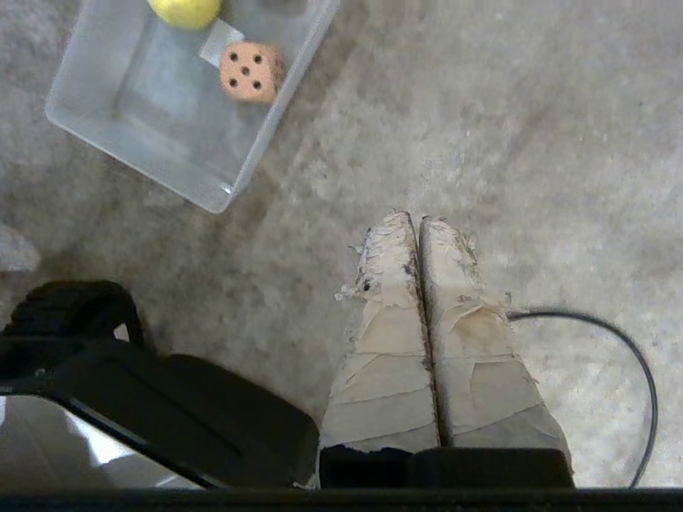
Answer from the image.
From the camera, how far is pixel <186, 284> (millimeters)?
I'd estimate 549 millimeters.

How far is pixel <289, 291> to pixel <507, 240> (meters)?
I'd say 0.250 meters.

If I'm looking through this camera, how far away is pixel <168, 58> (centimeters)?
It's 49.0 centimeters away.

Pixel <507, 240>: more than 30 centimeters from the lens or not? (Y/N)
Y

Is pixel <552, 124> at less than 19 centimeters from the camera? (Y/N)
N

